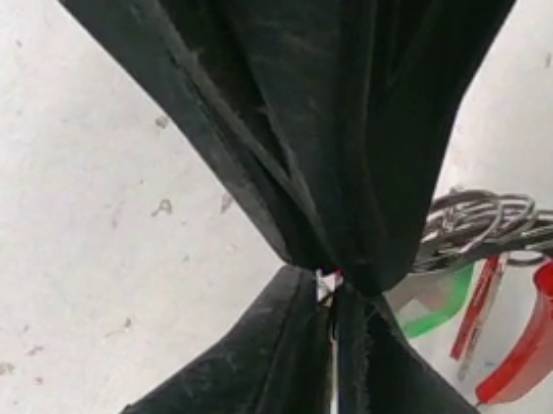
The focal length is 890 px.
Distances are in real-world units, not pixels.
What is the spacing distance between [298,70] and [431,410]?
3.5 cm

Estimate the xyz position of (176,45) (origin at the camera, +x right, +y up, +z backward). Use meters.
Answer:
(-0.009, 0.015, -0.083)

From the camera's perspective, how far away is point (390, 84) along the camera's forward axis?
9.5 centimetres

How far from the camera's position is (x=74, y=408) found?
0.979 feet

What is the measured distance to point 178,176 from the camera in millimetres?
333

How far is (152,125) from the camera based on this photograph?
0.34 meters

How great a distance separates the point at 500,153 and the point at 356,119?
0.791 feet

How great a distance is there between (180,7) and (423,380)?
0.153 ft

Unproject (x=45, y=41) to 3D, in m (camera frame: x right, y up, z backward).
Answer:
(-0.094, 0.068, -0.374)

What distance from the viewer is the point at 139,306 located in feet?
1.02

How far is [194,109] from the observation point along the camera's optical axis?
0.10 meters

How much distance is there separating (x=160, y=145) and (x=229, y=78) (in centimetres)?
25.9

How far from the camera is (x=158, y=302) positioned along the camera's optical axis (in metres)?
0.31

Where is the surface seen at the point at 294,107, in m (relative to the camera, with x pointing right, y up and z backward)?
(0.002, 0.010, -0.086)

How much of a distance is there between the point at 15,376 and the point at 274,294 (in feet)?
0.67

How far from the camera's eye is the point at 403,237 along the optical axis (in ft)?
0.39

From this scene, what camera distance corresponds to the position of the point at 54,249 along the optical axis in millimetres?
327
